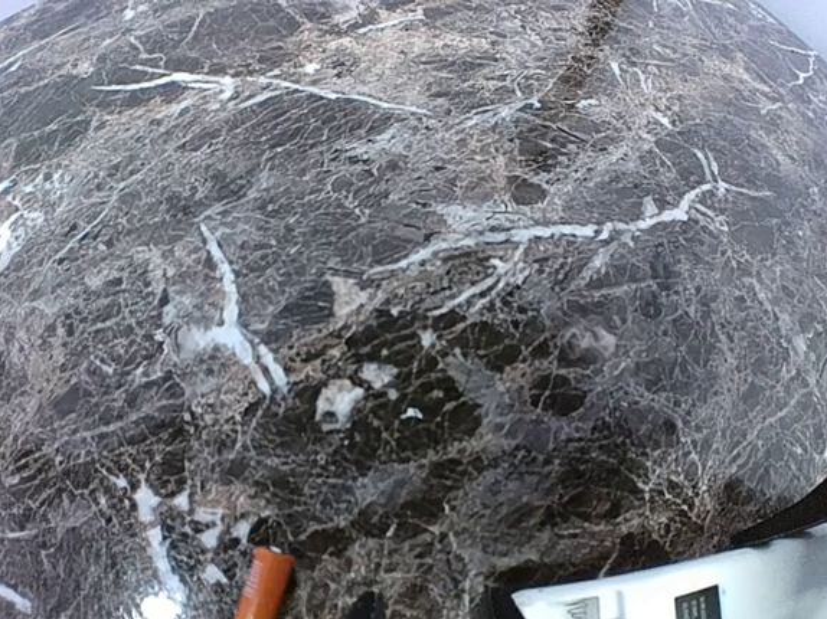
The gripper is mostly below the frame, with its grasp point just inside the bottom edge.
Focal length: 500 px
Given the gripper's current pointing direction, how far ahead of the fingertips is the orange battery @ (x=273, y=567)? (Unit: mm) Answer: 25
